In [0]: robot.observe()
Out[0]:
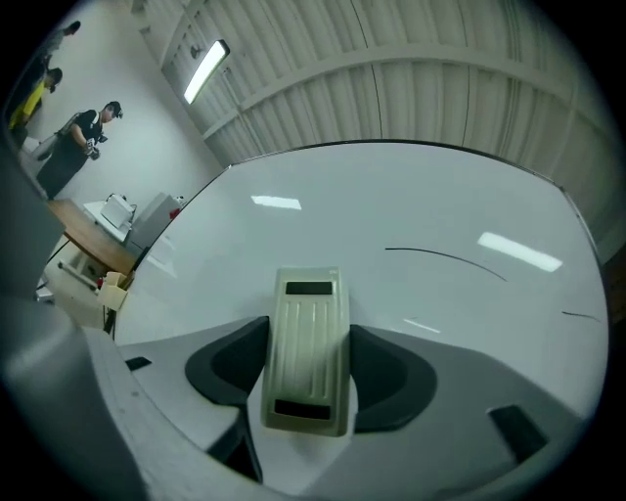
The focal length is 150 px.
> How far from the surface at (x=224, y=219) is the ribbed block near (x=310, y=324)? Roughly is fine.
26 cm.
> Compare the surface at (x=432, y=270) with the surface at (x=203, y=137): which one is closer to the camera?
The surface at (x=432, y=270).
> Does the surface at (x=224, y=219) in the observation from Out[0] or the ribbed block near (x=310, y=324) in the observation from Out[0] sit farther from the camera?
The surface at (x=224, y=219) in the observation from Out[0].
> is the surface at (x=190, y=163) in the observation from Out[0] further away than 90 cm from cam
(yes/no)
Yes.
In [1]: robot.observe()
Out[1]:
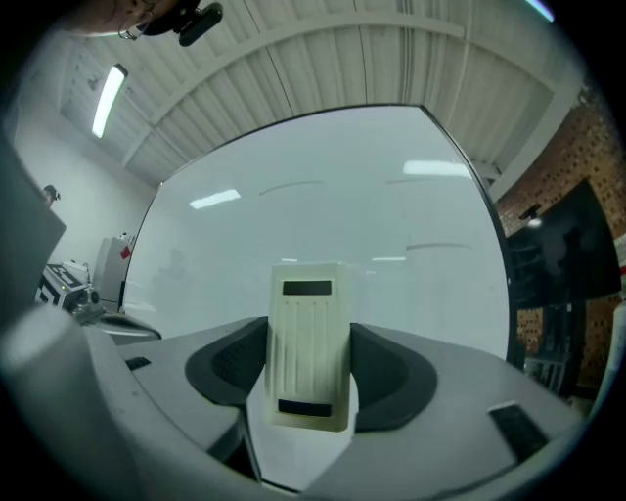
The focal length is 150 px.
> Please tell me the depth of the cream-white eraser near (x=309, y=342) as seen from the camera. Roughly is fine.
8 cm.
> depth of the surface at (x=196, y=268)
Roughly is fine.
24 cm.
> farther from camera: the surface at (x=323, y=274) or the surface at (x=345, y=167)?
The surface at (x=345, y=167).
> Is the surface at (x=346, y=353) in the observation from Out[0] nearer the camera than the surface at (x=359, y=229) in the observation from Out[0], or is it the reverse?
The surface at (x=346, y=353) in the observation from Out[0].
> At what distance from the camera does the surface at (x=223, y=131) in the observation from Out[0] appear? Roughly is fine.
155 cm.
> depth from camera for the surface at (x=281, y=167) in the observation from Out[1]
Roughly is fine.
25 cm.
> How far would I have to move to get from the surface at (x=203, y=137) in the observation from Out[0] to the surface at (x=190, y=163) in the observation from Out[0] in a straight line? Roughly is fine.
51 cm.
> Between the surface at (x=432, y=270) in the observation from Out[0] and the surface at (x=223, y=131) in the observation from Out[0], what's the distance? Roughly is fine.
260 cm.
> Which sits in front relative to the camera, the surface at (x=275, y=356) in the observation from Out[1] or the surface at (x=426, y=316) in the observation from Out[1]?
The surface at (x=275, y=356) in the observation from Out[1].
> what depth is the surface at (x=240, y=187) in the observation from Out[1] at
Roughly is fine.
27 cm.
